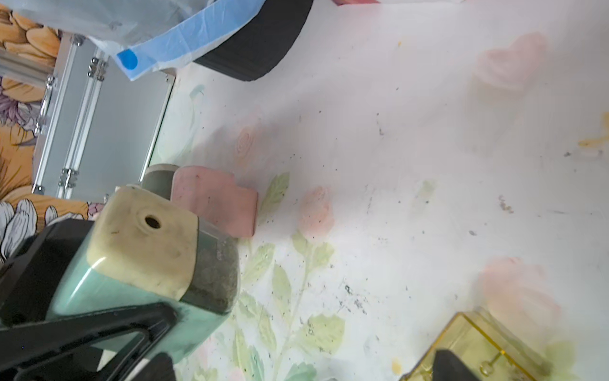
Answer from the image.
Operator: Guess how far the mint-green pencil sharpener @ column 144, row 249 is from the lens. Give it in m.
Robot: 0.152 metres.
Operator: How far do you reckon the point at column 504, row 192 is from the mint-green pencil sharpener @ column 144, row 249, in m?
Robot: 0.199 metres.
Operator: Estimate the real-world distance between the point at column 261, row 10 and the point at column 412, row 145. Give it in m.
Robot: 0.195 metres.
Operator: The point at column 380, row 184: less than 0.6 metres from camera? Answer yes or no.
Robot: Yes.
